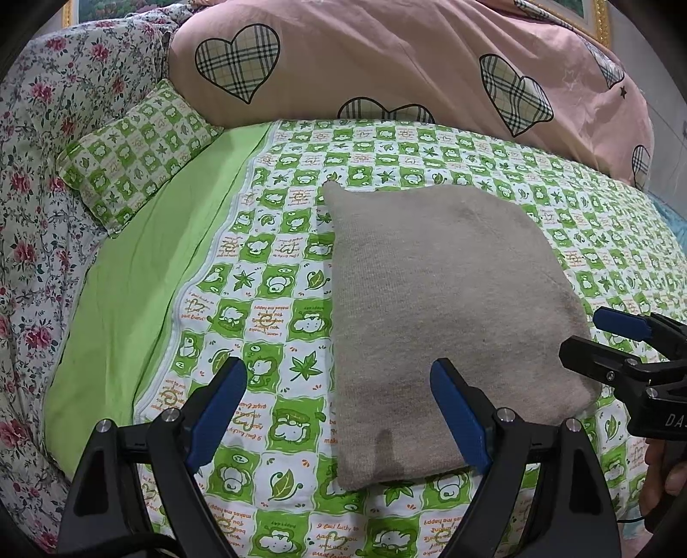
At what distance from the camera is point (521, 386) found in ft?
0.482

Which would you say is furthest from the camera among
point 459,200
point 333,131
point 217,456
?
point 333,131

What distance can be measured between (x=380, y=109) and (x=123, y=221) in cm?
53.9

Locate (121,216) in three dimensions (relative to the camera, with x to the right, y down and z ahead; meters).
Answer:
(-0.392, -0.129, 0.347)

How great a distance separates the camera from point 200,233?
0.334 meters

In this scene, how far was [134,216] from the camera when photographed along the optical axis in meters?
0.368

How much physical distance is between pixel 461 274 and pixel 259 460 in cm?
21.6

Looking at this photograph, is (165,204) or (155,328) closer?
(155,328)

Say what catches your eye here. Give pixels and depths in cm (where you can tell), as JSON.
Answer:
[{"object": "folded garment", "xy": [447, 309], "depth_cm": 18.5}, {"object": "plain green strip", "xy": [129, 309], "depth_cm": 26.3}, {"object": "floral quilt", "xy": [30, 215]}, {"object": "green-and-white checked sheet", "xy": [266, 326], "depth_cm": 24.0}]

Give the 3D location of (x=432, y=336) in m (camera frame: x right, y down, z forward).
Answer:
(0.066, 0.034, 0.176)

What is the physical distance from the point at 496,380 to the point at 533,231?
185mm

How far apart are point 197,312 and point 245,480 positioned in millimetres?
168

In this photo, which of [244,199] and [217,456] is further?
[244,199]

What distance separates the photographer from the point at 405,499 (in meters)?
0.138

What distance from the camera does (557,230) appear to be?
284 millimetres

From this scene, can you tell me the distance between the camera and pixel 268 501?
139mm

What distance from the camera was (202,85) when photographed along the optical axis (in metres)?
0.399

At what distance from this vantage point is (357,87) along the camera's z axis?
1.315 feet
